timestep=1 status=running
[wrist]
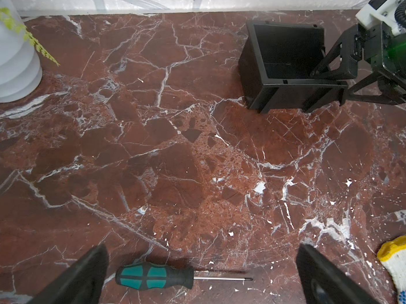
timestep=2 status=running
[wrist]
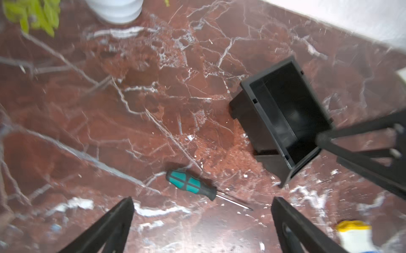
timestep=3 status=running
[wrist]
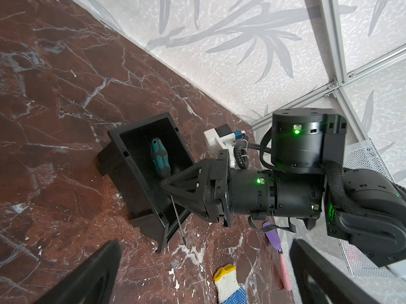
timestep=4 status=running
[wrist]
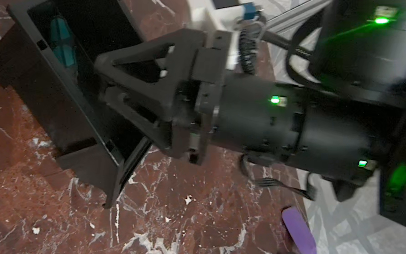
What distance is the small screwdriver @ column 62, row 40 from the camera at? 28.7 cm
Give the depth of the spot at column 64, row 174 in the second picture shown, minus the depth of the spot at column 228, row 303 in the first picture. -3.5 cm
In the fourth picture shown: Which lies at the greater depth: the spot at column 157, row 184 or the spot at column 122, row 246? the spot at column 157, row 184
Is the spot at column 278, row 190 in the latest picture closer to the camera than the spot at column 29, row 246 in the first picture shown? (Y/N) N
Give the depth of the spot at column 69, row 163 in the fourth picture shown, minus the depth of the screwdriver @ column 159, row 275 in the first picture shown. 5.3 cm
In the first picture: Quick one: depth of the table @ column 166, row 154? 29.6 cm
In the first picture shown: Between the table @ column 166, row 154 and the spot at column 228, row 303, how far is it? 19.9 cm
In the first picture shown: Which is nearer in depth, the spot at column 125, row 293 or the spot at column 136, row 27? the spot at column 125, row 293
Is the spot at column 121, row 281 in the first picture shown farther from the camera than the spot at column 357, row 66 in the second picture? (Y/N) N
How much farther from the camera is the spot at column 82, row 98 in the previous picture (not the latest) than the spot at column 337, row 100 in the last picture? 4.7 cm
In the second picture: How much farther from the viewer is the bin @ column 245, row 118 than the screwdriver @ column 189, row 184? 3.8 cm
